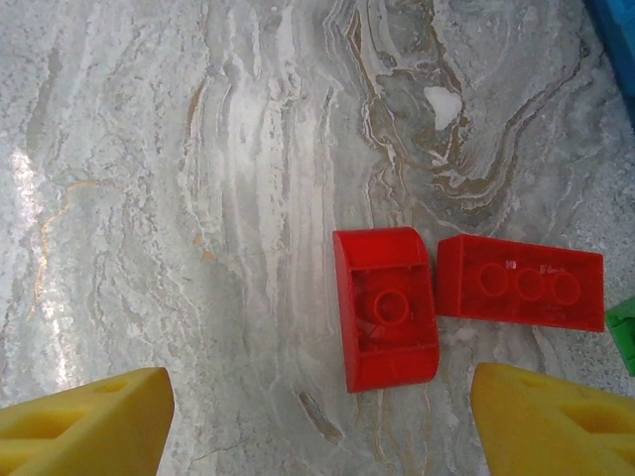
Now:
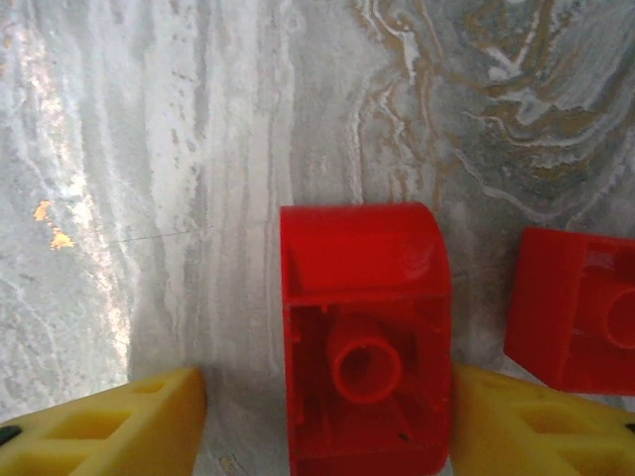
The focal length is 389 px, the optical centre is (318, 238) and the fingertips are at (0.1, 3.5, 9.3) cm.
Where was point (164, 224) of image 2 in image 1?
[265, 245]
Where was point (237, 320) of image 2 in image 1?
[308, 301]
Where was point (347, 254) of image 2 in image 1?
[375, 246]
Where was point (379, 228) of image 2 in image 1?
[388, 235]
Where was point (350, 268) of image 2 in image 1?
[377, 253]
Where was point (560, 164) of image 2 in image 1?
[476, 207]
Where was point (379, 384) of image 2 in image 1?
[398, 315]
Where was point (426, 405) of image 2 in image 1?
[423, 325]
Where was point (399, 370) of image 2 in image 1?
[407, 306]
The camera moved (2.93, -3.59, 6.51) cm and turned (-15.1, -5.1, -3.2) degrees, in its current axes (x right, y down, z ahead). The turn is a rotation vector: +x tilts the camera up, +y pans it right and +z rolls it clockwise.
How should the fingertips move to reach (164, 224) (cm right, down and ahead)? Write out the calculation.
Same point in image 1: (265, 245)
Lens distortion: small
With the camera's turn undone = (265, 245) rotated by (15.1, 5.1, 3.2) degrees = (302, 139)
Disparity in x = 302 - 164 = 138 px
Pixels from centre = 302 - 318 = -16 px
Depth = (focal length × move right - pixels from centre × move ahead) / disparity = (389 × 2.93 - (-16) × 6.51) / 138 = (1139.77 - (-104.16)) / 138 = 1243.93 / 138 = 9.0 cm
Right of the camera = (x - centre x) × depth / focal length = (164 - 318) × 9.0 / 389 = -3.6 cm
Down from the camera = (y - centre y) × depth / focal length = (224 - 238) × 9.0 / 389 = -0.3 cm
Offset = (right, down, depth) - fingertips = (-3.6, -0.3, 9.0) - (0.1, 3.5, 9.3) = (-3.7, -3.8, -0.3) cm
Between the fingers? no
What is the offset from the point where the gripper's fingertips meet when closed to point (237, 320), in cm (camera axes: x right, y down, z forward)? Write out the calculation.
Same point in image 1: (308, 301)
Lens distortion: small
With the camera's turn undone = (308, 301) rotated by (15.1, 5.1, 3.2) degrees = (342, 198)
Disparity in y = 198 - 320 = -122 px
Pixels from centre = 198 - 238 = -40 px
Depth = (focal length × move down - pixels from centre × move ahead) / disparity = (389 × (-3.59) - (-40) × 6.51) / (-122) = (-1396.51 - (-260.4)) / (-122) = -1136.11 / (-122) = 9.3 cm
Right of the camera = (x - centre x) × depth / focal length = (237 - 318) × 9.3 / 389 = -1.9 cm
Down from the camera = (y - centre y) × depth / focal length = (320 - 238) × 9.3 / 389 = 2.0 cm
Offset = (right, down, depth) - fingertips = (-1.9, 2.0, 9.3) - (0.1, 3.5, 9.3) = (-2.0, -1.5, 0.0) cm
Between the fingers? maybe
